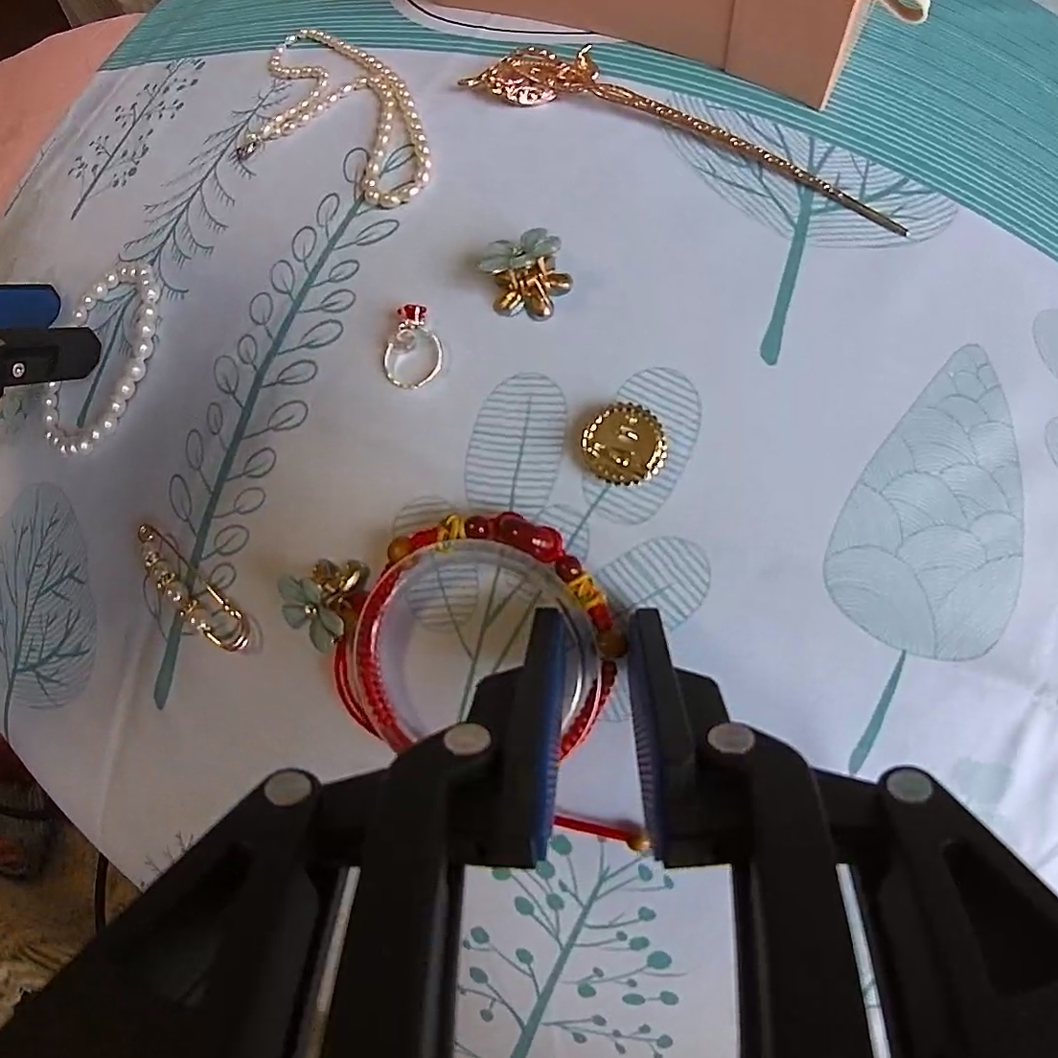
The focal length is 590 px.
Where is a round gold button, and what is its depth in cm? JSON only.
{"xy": [623, 445], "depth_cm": 13.4}
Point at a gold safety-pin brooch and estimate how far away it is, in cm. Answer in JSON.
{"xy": [195, 595], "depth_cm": 13.8}
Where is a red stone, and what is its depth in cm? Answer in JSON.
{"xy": [413, 354], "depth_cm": 14.7}
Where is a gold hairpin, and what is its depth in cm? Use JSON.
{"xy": [670, 110], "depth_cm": 15.3}
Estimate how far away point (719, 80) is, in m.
0.16
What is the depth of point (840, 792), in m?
0.07
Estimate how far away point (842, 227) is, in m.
0.15
